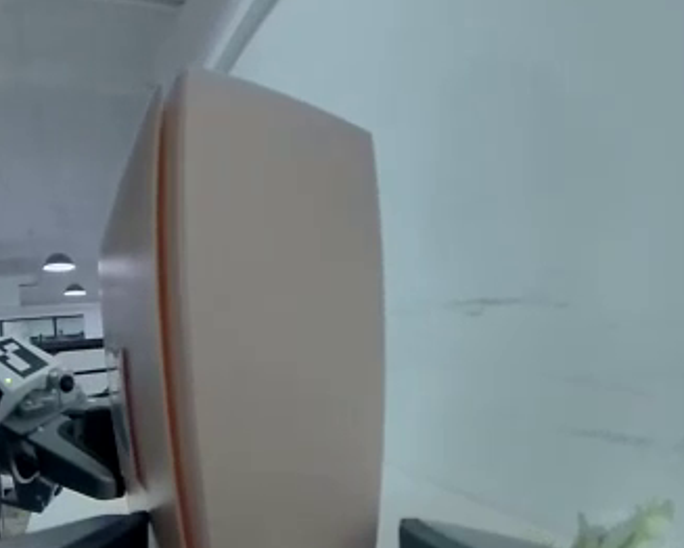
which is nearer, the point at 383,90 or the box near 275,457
The nearer one is the box near 275,457.
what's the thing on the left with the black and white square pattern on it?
It's a robot arm with a marker tag on it.
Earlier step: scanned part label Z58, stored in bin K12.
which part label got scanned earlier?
Z58
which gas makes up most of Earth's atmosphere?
nitrogen
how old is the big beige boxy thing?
can't tell from a photo
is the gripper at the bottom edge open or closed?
open
